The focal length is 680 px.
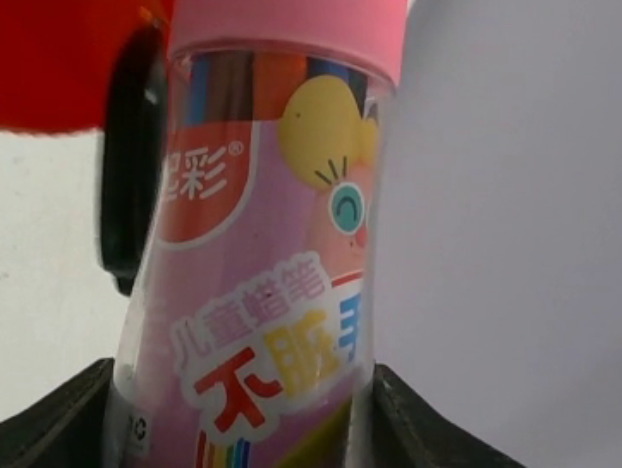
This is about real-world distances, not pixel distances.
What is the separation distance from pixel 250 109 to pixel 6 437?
0.06 metres

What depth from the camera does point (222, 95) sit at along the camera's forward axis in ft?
0.37

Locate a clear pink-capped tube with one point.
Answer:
(262, 258)

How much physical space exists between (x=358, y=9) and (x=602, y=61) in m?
0.45

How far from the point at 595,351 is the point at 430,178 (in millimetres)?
216

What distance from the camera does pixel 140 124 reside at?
140mm

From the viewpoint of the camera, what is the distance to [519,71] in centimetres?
55.3

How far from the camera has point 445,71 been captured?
0.59m

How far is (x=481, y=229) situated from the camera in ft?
2.09

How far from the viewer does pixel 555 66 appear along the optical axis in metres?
0.53

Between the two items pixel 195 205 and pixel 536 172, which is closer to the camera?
pixel 195 205

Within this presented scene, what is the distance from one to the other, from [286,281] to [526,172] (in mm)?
513

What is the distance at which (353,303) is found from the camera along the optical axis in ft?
0.39

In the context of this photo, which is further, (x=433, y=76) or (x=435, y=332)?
(x=435, y=332)

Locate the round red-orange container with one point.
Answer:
(19, 0)

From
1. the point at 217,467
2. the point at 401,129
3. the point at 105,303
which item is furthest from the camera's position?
the point at 401,129

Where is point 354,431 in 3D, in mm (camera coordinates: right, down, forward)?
(8, 34, 116)

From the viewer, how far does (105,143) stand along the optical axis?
0.463 feet

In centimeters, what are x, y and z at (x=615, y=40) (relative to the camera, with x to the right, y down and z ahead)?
(21.3, -13.4, 50.0)
